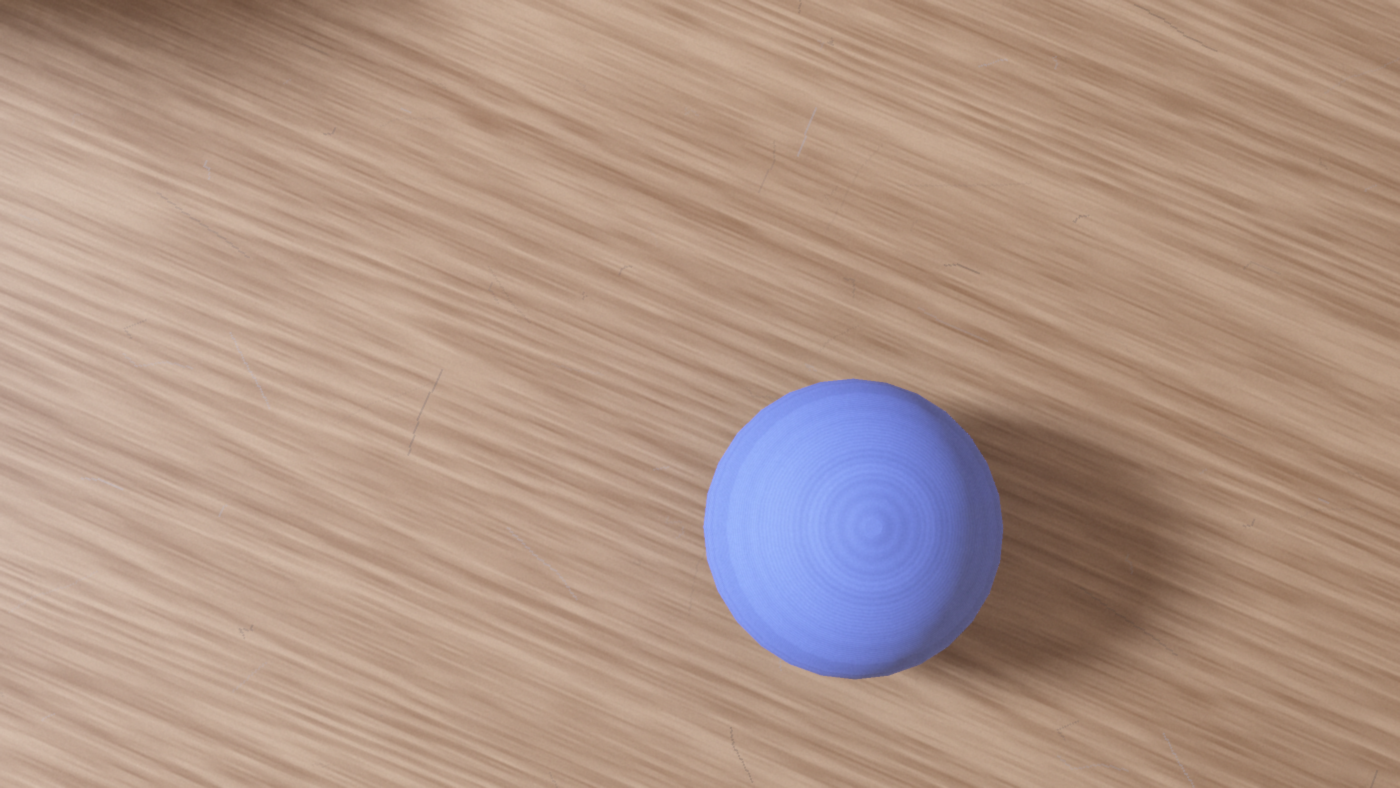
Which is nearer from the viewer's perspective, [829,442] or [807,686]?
[829,442]

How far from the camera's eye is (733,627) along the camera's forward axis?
0.253 metres

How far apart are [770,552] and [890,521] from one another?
0.019 metres

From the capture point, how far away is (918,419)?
21.7cm

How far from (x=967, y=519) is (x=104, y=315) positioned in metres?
0.161

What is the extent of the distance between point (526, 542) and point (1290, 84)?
0.556ft

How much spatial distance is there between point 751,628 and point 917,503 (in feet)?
0.116

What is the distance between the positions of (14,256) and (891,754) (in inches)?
7.31

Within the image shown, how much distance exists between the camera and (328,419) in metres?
0.255

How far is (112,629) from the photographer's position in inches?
9.87

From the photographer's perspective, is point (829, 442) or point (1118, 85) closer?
point (829, 442)

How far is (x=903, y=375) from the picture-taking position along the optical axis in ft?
0.848

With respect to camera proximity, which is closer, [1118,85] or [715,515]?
[715,515]

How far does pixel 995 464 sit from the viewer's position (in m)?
0.257

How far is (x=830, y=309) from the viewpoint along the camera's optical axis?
0.260 metres

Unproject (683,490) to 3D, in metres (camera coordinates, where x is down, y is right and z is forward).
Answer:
(0.018, -0.003, 0.256)

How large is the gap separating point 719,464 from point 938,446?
1.44 inches

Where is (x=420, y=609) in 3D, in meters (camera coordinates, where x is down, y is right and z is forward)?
(0.039, -0.051, 0.252)

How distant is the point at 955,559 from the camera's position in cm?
21.1

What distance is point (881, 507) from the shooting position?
0.679ft

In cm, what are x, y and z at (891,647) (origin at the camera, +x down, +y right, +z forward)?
(3.9, 2.9, 21.3)
